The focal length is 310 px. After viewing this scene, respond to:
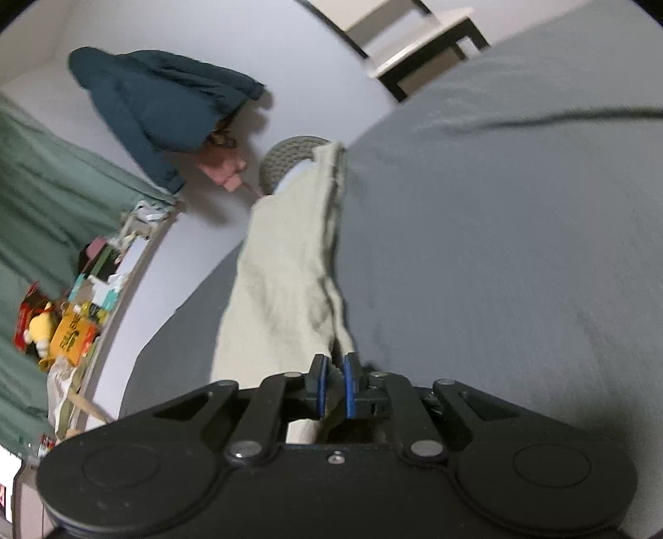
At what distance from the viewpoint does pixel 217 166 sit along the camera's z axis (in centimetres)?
117.7

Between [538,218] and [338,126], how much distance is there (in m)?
1.456

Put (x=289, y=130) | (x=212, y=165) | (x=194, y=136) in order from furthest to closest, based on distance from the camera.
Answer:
(x=289, y=130), (x=212, y=165), (x=194, y=136)

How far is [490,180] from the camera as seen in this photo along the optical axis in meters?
0.159

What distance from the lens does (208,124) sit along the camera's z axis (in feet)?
3.330

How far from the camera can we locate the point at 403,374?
0.142 meters

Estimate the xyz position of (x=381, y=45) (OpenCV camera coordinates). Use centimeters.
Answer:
(18.2, -101.6, 98.1)

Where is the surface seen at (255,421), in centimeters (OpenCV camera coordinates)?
(-1.9, 3.1, 6.5)

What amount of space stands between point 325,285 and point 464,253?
0.327 feet

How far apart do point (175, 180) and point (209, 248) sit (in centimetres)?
39.4

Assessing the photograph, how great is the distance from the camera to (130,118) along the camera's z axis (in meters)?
0.835

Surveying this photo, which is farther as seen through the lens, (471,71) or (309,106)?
(309,106)

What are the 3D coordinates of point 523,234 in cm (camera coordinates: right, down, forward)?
(9.0, -2.6, 12.8)

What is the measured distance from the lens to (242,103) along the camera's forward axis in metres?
1.114

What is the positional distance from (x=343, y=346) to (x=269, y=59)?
142.3 centimetres

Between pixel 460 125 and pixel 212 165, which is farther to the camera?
pixel 212 165

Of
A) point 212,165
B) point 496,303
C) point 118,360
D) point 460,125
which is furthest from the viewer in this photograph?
point 212,165

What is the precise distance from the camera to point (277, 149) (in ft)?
4.734

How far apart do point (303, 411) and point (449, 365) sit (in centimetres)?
7.0

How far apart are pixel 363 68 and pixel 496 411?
146.4cm

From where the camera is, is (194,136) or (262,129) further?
(262,129)

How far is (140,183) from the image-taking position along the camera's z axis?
1101 millimetres

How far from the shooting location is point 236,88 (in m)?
1.067
